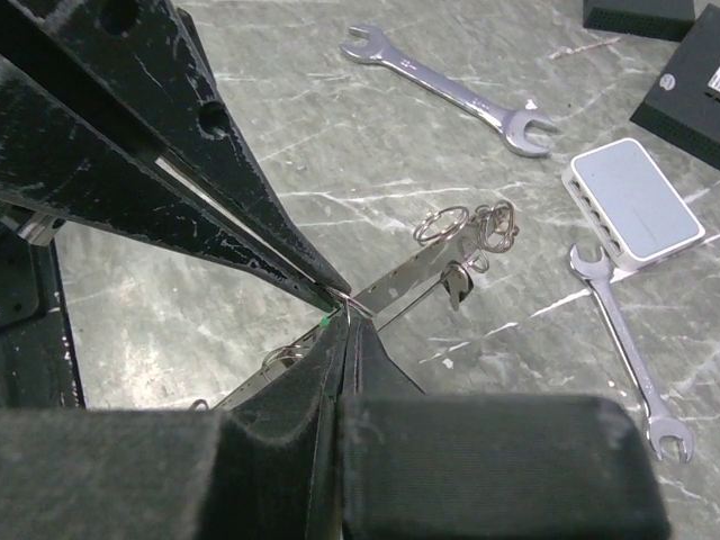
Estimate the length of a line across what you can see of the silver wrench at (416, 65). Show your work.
True size ≈ 20.3 cm
Endpoints: (349, 27), (526, 127)
Apparent size = √((526 - 349)² + (127 - 27)²) = 203 px
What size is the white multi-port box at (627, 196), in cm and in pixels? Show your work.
True size ≈ 10.5 cm
Endpoints: (596, 148), (666, 256)
Apparent size = √((666 - 596)² + (256 - 148)²) = 129 px
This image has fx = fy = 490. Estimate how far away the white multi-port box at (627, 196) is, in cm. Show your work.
Distance = focal length · true size / apparent size = 490 · 10.5 / 129 = 39.9 cm
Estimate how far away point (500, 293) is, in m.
0.386
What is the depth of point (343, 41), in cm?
48.1
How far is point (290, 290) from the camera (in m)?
0.153
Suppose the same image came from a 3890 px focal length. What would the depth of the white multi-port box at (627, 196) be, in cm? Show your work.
Distance = focal length · true size / apparent size = 3890 · 10.5 / 129 = 316.6 cm
